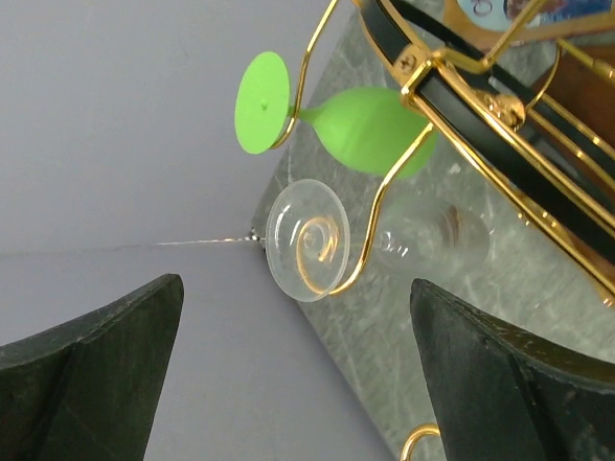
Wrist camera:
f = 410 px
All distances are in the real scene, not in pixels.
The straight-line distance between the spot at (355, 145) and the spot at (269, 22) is 28 centimetres.
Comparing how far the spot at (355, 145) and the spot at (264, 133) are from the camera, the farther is the spot at (355, 145).
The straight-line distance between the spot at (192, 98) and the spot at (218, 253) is 29 centimetres.
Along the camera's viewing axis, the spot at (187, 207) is 67 centimetres out.
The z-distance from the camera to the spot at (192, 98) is 54 centimetres.
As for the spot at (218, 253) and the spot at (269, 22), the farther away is the spot at (218, 253).
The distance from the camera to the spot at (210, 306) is 63 centimetres.
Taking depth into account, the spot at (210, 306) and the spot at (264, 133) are 39 centimetres apart.
